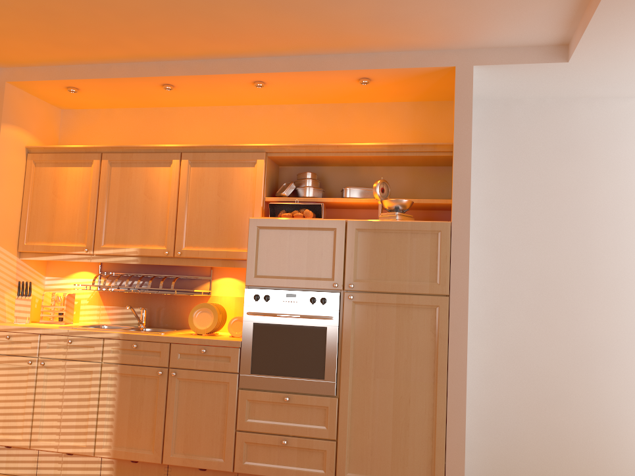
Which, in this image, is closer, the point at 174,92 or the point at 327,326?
the point at 327,326

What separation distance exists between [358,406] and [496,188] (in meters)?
1.67

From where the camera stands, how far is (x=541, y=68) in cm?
332

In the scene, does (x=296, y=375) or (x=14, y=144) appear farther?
(x=14, y=144)

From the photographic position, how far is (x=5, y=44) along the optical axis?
3609mm

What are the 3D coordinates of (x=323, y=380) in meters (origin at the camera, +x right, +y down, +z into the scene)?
(0.03, 0.82, 3.33)

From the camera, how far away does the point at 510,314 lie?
3722 mm

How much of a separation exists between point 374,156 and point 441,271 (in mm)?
909

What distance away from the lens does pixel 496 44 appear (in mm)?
3271

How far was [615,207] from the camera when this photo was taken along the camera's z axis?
12.0 ft

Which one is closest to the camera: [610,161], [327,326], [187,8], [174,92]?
[187,8]

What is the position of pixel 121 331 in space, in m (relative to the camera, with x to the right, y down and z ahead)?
(-1.24, 0.59, 3.70)

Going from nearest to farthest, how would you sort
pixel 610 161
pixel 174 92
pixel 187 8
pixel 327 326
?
pixel 187 8 → pixel 327 326 → pixel 610 161 → pixel 174 92

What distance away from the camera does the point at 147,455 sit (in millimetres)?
3507

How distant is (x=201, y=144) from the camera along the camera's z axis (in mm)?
3913

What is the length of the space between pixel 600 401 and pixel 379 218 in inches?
69.3

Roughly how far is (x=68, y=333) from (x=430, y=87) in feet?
9.12

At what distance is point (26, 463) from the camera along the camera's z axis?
3.77 metres

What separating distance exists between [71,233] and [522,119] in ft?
10.4

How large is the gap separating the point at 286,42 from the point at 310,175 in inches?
35.2

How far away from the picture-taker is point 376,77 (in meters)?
3.60

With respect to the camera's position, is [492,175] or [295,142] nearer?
[492,175]

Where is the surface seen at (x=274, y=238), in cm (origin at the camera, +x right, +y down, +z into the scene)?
(-26, 1, 349)
